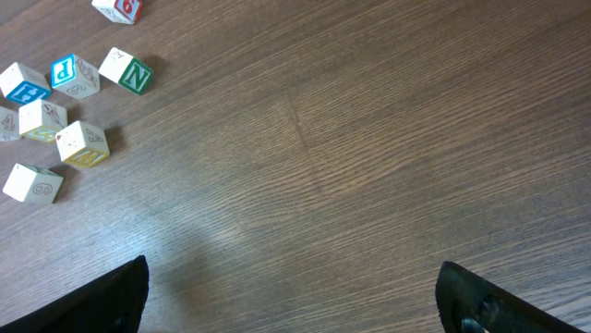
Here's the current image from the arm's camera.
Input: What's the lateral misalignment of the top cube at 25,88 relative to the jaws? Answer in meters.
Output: Left 0.293 m
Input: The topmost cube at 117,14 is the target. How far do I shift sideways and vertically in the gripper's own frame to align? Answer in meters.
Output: Left 0.191 m, then up 0.087 m
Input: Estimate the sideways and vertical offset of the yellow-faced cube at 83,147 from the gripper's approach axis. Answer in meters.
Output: Left 0.195 m, then down 0.027 m
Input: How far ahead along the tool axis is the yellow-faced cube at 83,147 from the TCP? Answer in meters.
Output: 0.184 m
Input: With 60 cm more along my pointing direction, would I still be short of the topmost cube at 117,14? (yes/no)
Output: No
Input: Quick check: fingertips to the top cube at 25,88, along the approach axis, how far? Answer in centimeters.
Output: 25.5 cm
